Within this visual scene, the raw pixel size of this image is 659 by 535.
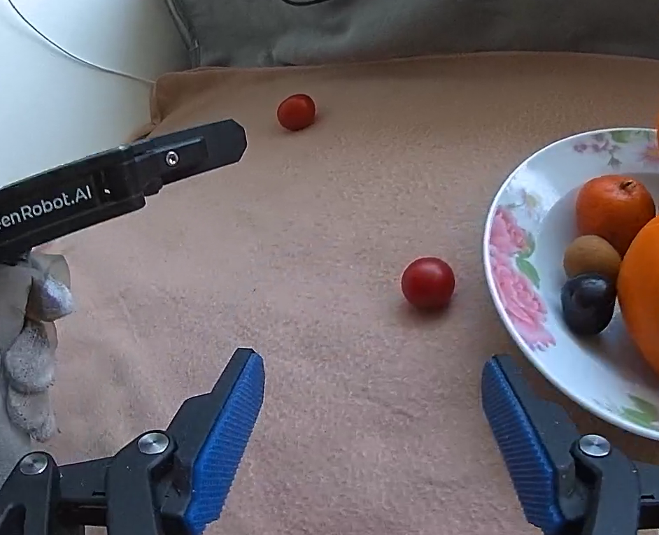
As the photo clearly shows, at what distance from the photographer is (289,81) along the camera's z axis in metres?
0.42

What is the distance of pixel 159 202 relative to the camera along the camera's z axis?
0.36m

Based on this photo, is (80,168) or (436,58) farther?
(436,58)

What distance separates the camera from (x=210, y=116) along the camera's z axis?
436mm

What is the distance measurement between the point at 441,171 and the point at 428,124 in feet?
0.20

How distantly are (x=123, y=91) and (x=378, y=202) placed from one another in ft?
1.20

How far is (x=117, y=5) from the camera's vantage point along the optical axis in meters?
0.39

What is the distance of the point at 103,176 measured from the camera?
11.1 cm

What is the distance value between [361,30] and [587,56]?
0.20 m

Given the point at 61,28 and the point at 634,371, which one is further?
the point at 61,28

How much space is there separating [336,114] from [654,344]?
0.30 metres

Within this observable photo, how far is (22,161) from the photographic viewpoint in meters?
0.35

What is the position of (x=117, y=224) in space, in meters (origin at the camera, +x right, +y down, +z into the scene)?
(-0.193, -0.036, 0.356)

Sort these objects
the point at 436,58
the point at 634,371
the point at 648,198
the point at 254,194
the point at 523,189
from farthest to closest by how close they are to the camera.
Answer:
the point at 436,58 → the point at 254,194 → the point at 523,189 → the point at 648,198 → the point at 634,371

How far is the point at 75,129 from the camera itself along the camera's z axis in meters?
0.40

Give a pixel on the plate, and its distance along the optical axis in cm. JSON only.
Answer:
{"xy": [527, 312], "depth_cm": 15.3}

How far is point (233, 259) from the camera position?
27.3 cm

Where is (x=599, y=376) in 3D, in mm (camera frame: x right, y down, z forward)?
(96, 41, 130)
